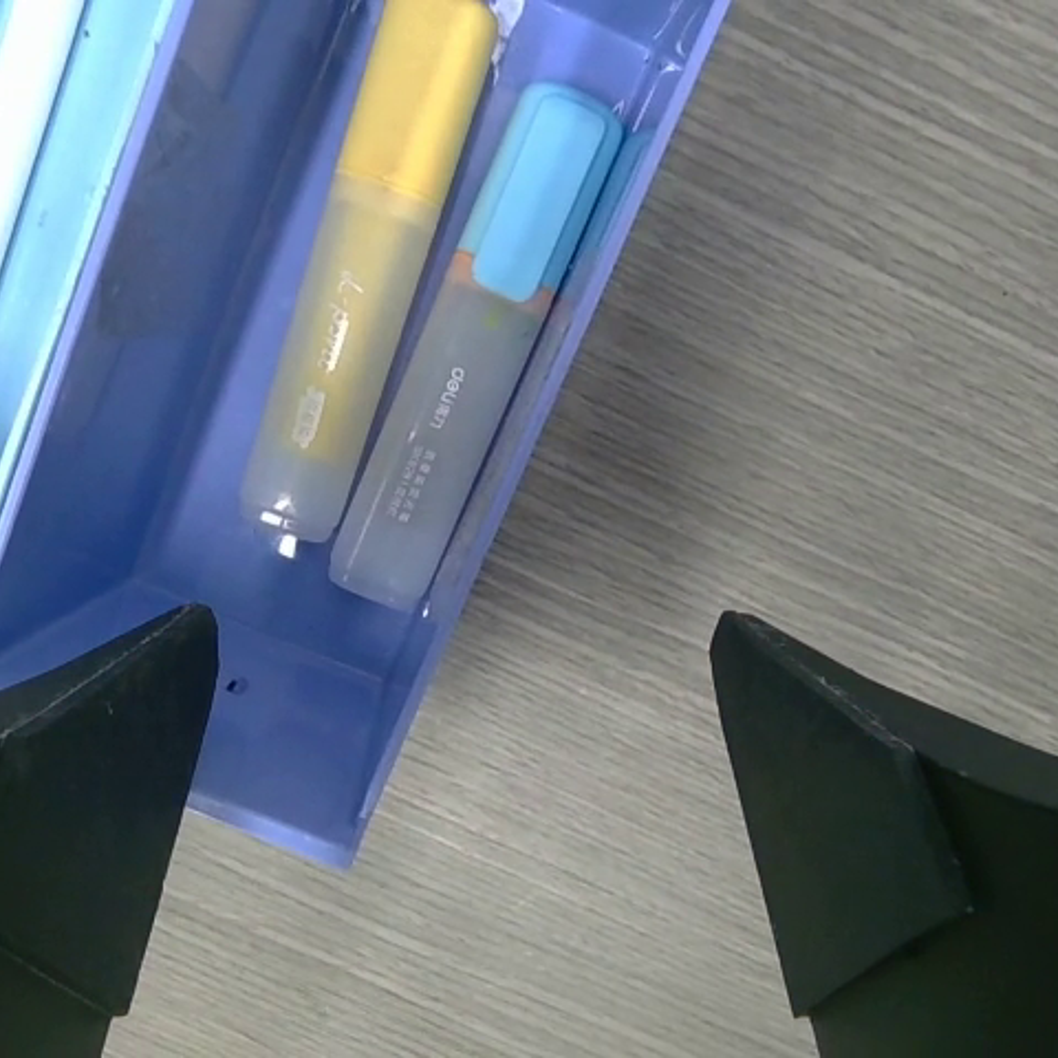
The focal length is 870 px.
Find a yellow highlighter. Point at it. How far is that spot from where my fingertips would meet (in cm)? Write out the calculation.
Where the fingertips would meet: pixel (458, 632), depth ≈ 14.9 cm
Yellow highlighter: pixel (430, 60), depth ≈ 17.1 cm
Ahead = object depth - fingertip depth = 17.1 - 14.9 = 2.2 cm
Right of the fingertips ≈ -0.6 cm
Down from the fingertips ≈ -11.1 cm
Total distance = √(ahead² + right² + down²) = √(2.2² + (-0.6)² + (-11.1)²) = 11.3 cm
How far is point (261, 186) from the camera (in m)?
0.185
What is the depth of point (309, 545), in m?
0.203
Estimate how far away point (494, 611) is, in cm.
21.2
